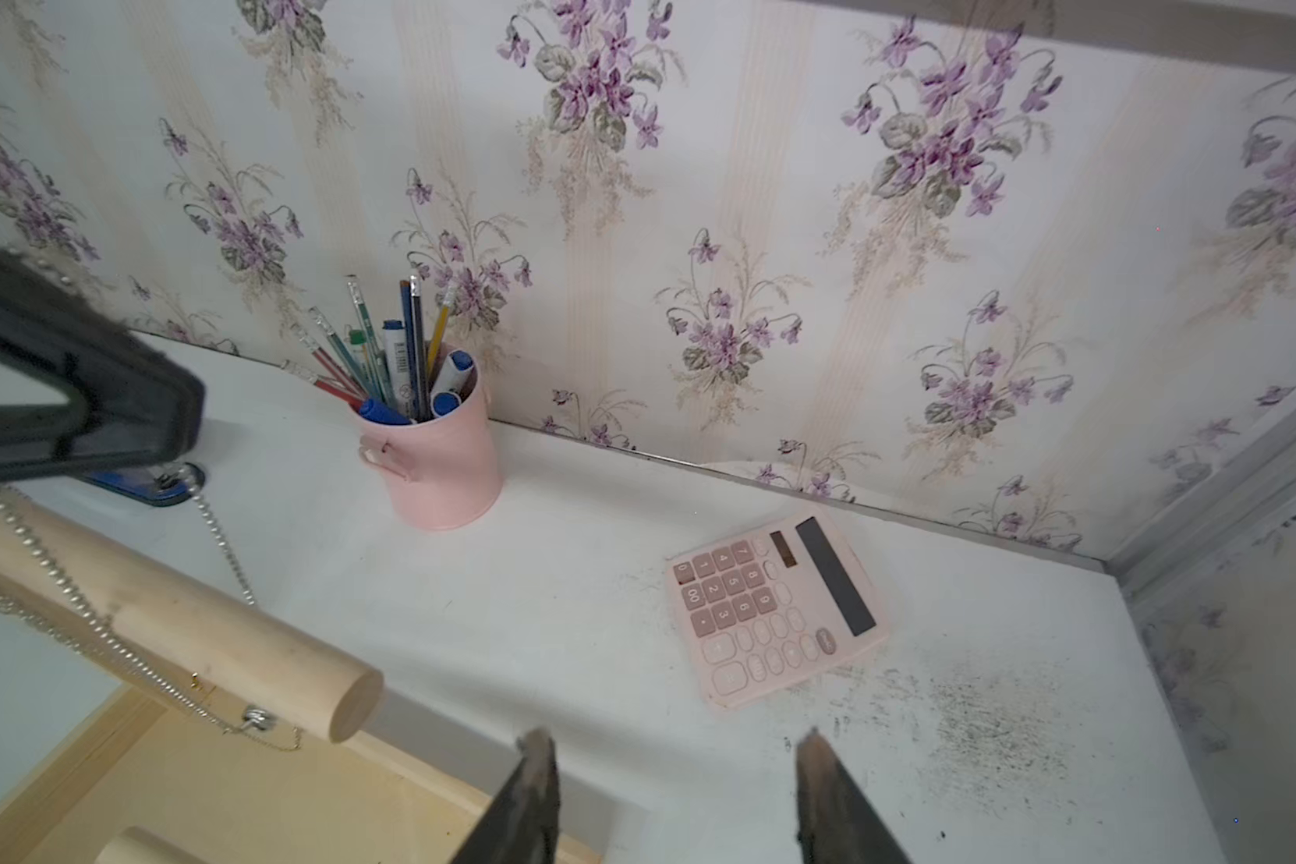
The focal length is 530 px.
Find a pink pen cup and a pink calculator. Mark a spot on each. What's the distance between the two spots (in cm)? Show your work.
Pink pen cup: at (433, 459), depth ≈ 38.5 cm
Pink calculator: at (771, 593), depth ≈ 41.3 cm
Offset across the image ≈ 27.1 cm
Depth offset = 41.3 - 38.5 = 2.8 cm
Total distance = sqrt(offset across the image^2 + depth offset^2) = sqrt(27.1^2 + 2.8^2) = 27.2 cm
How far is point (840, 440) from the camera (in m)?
0.501
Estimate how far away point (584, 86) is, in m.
0.350
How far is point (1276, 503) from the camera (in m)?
0.409
